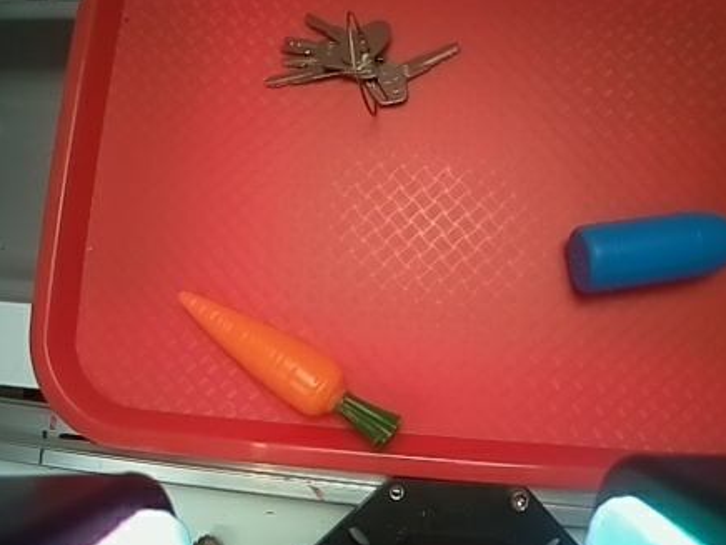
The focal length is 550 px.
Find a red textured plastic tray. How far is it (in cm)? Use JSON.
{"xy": [413, 402], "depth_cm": 28.6}
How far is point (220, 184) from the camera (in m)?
0.298
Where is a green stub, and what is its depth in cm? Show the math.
Position in the image: (370, 420)
Endpoints: (337, 408), (393, 434)
Apparent size = √((393 - 337)² + (434 - 408)²) = 62 px
Physical size ≈ 3.1 cm
Depth = focal length · physical size / apparent size = 550 · 3.1 / 62 = 27.5 cm
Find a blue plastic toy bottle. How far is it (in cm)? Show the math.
Position in the image: (671, 250)
Endpoints: (677, 214), (685, 281)
Apparent size = √((685 - 677)² + (281 - 214)²) = 67 px
Physical size ≈ 3.3 cm
Depth = focal length · physical size / apparent size = 550 · 3.3 / 67 = 27.1 cm
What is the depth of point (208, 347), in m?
0.293
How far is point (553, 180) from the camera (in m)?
0.292
